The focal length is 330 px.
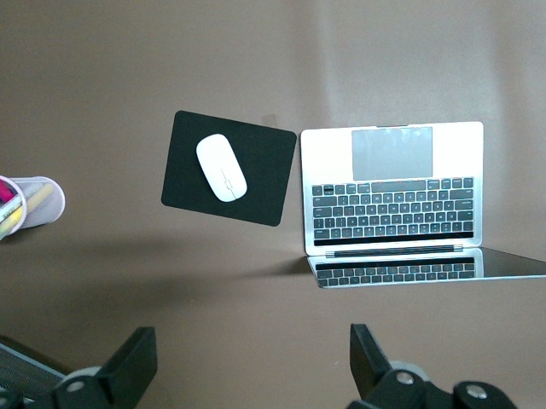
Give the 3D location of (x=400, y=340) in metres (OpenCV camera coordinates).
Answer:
(0.221, 0.235, 0.582)

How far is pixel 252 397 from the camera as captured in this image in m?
0.594

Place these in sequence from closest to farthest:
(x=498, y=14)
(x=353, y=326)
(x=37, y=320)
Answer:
1. (x=353, y=326)
2. (x=498, y=14)
3. (x=37, y=320)

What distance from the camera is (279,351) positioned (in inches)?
23.06

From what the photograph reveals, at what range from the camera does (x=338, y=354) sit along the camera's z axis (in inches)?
23.06

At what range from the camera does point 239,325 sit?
581 mm

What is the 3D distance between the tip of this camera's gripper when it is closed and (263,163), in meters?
0.414

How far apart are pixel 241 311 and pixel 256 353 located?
0.268 ft

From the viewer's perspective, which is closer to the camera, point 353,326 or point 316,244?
point 353,326

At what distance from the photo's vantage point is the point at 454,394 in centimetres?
9.9

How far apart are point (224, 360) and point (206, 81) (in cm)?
48.3

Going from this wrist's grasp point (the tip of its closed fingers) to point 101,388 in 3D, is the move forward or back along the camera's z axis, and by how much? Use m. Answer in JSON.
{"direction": "back", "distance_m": 0.059}

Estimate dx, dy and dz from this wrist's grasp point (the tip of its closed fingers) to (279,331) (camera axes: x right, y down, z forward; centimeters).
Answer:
(1.7, 15.6, 41.8)

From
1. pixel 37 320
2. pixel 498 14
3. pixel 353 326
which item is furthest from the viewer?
pixel 37 320

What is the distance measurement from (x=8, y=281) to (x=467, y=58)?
0.870m

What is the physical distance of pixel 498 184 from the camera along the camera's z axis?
0.556 metres

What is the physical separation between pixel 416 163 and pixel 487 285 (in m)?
0.250

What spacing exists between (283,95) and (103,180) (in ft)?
1.100

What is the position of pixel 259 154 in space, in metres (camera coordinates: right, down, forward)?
(-0.027, -0.090, 0.553)

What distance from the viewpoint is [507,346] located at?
1.909ft

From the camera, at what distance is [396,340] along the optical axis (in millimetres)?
582

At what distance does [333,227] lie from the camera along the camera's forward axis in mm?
559

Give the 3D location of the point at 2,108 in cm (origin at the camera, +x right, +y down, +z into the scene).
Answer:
(-45.5, -16.6, 54.7)

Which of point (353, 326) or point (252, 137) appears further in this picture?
point (252, 137)

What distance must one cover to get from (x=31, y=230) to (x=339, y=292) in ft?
1.781

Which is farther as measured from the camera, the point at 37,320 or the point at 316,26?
the point at 37,320

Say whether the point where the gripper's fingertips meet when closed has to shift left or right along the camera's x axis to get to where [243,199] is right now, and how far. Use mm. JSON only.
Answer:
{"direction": "left", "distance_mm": 44}
